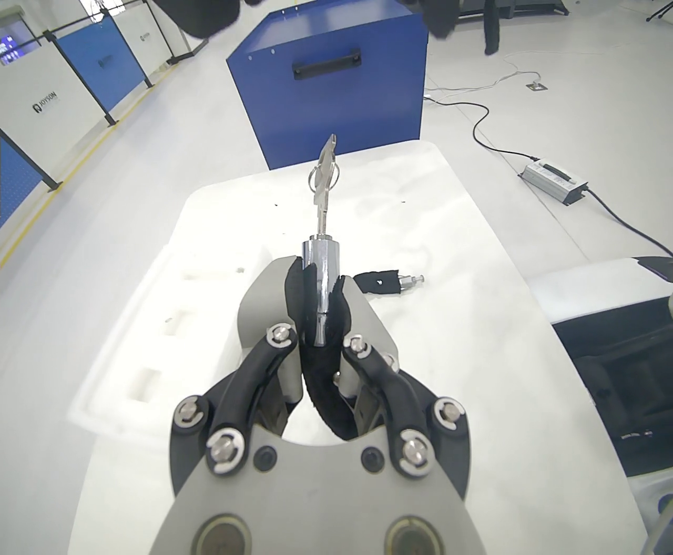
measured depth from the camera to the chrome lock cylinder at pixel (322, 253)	12.4 cm
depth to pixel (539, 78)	183.5 cm
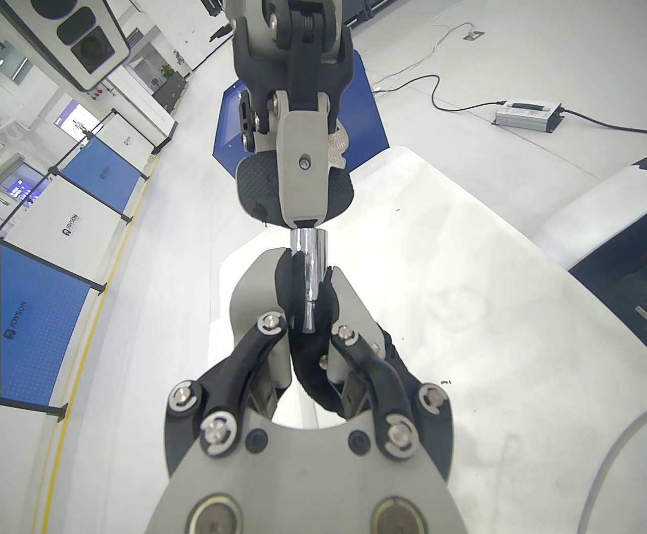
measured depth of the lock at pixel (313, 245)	11.2 cm
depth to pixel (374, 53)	243.3 cm
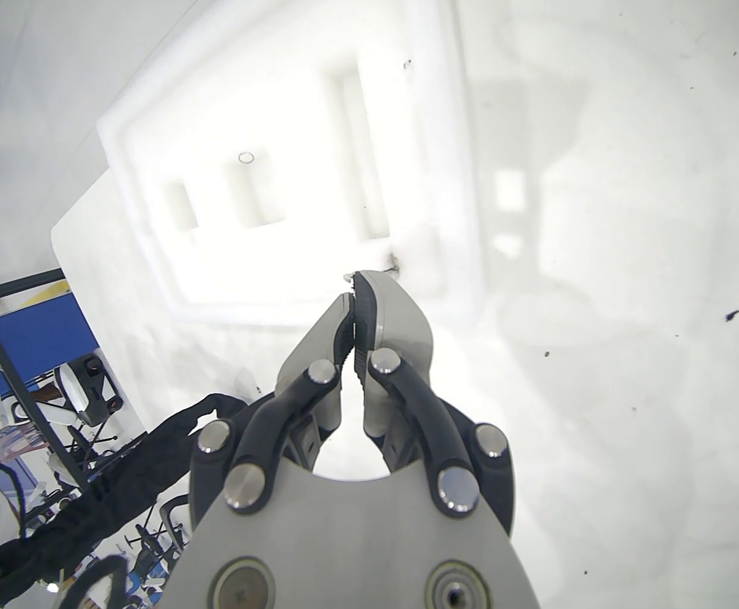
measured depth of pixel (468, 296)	14.9 cm
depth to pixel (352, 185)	16.3 cm
